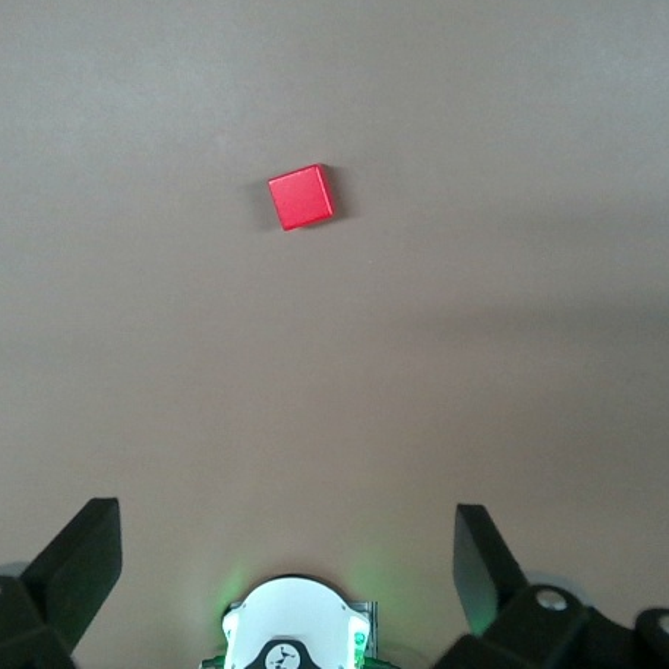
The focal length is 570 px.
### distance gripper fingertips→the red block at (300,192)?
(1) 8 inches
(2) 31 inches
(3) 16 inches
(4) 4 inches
(3) 16 inches

